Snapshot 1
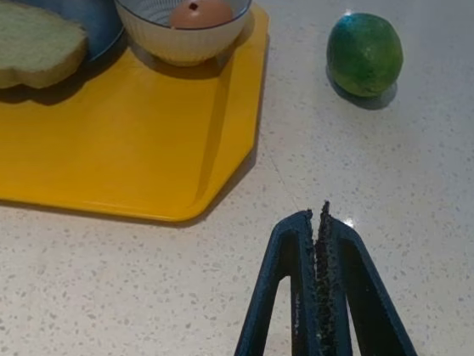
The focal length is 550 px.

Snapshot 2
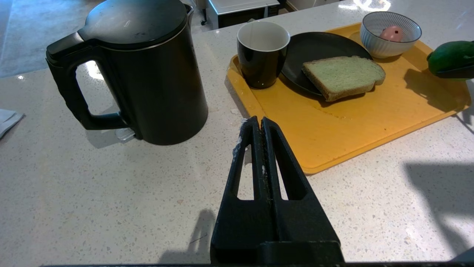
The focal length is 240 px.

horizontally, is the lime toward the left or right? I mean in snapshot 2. right
